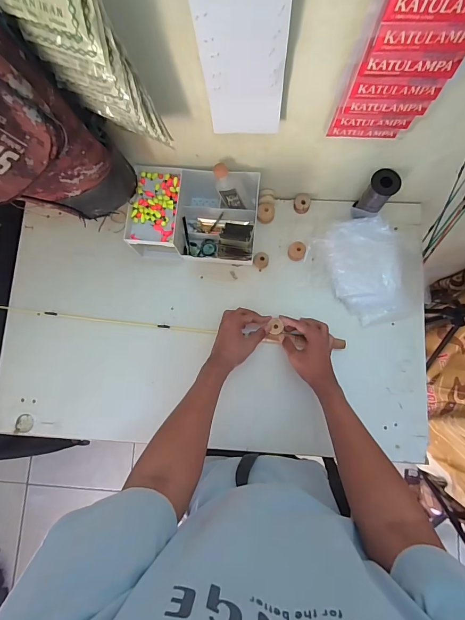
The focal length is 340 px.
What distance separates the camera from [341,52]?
1.248 ft

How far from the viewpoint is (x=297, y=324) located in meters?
0.62

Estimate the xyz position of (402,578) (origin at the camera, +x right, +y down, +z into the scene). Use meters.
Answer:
(0.147, 0.233, 0.294)

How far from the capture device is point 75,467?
140.1 centimetres

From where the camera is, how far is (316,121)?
1.574 feet

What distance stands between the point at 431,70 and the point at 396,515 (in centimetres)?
46.8

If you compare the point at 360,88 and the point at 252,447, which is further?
the point at 252,447

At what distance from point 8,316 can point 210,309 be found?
1.323ft

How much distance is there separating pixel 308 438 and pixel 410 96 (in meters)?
0.53

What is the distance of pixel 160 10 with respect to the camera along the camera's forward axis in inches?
13.73

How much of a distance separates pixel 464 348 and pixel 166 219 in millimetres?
966

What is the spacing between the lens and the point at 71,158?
450 mm

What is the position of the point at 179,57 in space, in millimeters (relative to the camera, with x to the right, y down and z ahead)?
(-63, -297, 399)

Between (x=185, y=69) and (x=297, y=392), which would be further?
(x=297, y=392)

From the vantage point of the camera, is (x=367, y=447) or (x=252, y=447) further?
(x=252, y=447)

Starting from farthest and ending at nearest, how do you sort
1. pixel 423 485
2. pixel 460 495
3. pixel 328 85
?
pixel 423 485
pixel 460 495
pixel 328 85

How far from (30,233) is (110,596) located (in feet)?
2.24

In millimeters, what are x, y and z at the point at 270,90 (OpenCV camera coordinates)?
(46, -268, 415)

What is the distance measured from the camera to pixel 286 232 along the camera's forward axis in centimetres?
68.8

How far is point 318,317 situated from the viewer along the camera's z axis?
658 millimetres

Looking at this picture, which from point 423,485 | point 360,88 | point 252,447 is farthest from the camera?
point 423,485

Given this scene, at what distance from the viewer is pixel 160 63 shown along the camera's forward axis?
0.41 metres

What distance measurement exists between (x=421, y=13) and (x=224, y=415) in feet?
1.91
